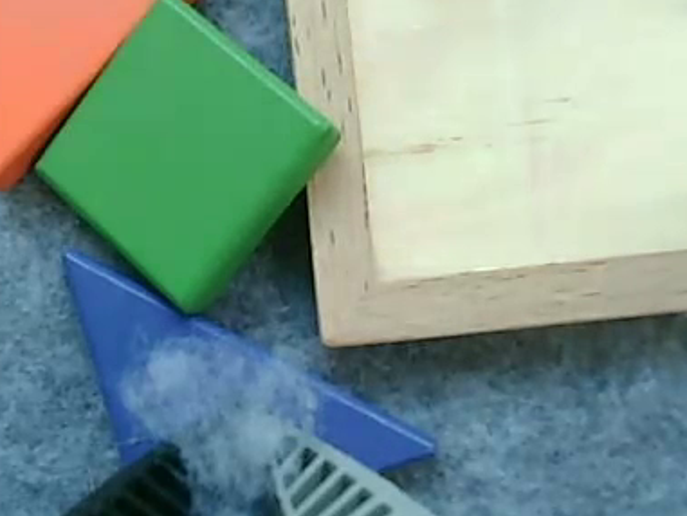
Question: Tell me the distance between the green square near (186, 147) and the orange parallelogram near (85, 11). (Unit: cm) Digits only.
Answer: 2.8

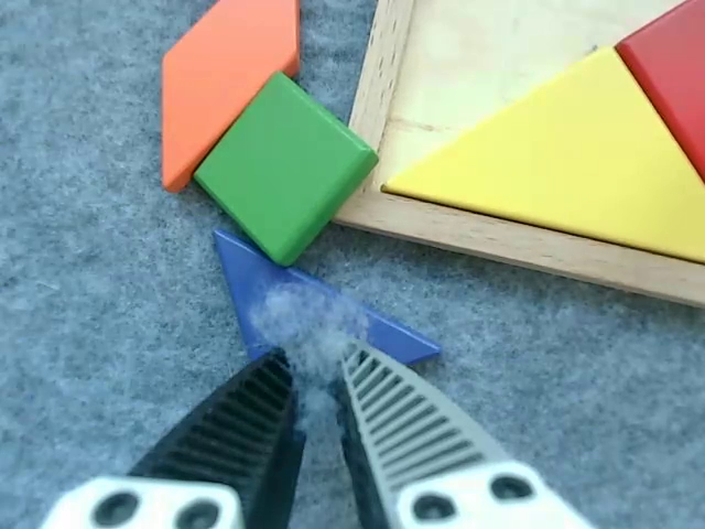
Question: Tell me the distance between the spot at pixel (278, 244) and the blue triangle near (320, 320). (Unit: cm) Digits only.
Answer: 2.1

